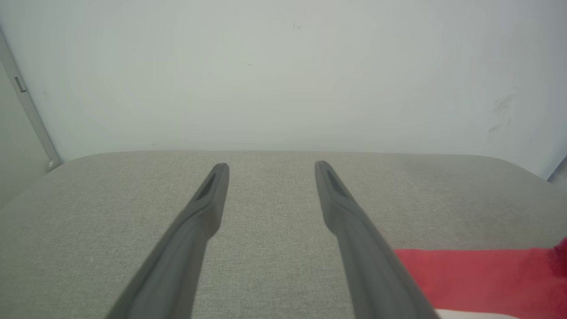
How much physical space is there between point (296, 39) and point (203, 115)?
31.0 centimetres

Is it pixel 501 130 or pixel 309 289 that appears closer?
pixel 309 289

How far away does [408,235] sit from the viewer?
29.1 cm

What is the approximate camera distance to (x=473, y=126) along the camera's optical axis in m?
0.714

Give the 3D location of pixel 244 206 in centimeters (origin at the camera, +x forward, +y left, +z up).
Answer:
(31.9, 5.5, -8.0)

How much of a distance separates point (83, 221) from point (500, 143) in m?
1.180

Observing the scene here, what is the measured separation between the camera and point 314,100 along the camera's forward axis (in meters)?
0.603

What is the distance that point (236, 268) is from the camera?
0.775 ft

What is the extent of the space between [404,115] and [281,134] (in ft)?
1.256

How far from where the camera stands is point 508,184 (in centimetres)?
43.2

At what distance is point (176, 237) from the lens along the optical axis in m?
0.065

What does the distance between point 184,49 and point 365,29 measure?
0.443 m

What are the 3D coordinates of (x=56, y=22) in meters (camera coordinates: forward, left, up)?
(0.449, 0.500, 0.288)

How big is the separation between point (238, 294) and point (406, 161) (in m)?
0.445

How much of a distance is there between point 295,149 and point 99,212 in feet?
1.596

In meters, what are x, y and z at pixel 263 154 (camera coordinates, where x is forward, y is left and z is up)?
(0.476, 0.040, -0.005)

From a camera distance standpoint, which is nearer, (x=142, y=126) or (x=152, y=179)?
(x=152, y=179)

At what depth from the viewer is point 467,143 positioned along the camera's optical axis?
2.443 feet

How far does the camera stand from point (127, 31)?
1.568 feet

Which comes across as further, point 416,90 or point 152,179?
point 416,90

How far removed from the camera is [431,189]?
389 millimetres

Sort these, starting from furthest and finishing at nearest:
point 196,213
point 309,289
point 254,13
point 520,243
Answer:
point 254,13 > point 520,243 > point 309,289 > point 196,213

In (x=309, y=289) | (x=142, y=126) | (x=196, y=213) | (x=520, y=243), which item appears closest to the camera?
(x=196, y=213)
